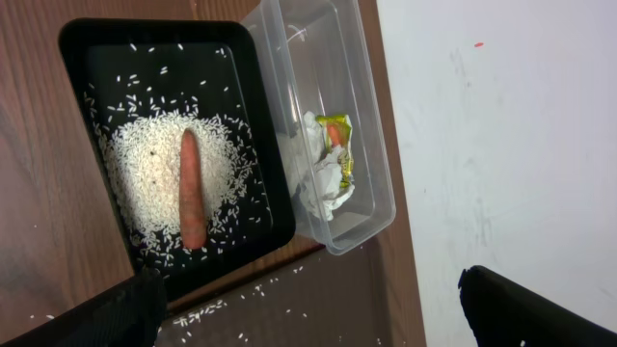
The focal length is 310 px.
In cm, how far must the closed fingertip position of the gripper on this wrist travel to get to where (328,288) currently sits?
41.8

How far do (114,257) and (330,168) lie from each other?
0.26 meters

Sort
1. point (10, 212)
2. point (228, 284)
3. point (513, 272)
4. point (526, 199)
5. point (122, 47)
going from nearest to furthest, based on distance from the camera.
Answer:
point (10, 212) < point (122, 47) < point (228, 284) < point (526, 199) < point (513, 272)

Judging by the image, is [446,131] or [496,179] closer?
[496,179]

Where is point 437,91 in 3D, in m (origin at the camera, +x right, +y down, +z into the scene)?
(0.212, -0.139, 0.523)

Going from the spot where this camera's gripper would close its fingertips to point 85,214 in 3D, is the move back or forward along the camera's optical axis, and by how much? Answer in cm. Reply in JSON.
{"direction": "forward", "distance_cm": 20.2}

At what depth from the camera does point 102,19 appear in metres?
0.28

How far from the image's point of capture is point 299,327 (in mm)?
451

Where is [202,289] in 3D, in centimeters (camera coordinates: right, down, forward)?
(-12.8, 13.7, 36.9)

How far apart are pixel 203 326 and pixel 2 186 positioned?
0.24 meters

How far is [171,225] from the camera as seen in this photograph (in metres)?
0.34

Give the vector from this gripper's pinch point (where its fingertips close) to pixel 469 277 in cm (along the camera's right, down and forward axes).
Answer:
(4.6, -0.4, -0.6)

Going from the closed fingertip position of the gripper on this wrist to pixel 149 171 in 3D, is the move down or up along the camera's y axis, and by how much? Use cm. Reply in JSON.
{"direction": "up", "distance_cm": 3.7}

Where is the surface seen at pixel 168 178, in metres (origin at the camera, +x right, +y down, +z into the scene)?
(-0.155, 0.005, 0.339)

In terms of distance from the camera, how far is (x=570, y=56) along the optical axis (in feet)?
1.27

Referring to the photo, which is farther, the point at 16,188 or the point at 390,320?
the point at 390,320

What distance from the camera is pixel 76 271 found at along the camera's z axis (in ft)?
0.96

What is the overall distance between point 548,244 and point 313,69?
42.8 cm

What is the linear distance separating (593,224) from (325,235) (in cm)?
35.9

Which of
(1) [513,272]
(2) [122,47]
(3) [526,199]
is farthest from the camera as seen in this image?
(1) [513,272]

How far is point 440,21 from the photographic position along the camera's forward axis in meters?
0.49

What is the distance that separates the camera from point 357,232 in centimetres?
41.4

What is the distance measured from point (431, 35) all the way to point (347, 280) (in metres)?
0.42

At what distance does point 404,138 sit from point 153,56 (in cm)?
43.6

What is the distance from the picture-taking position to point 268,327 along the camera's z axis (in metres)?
0.42

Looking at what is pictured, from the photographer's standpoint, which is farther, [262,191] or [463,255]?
[463,255]

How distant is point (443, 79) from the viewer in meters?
0.51
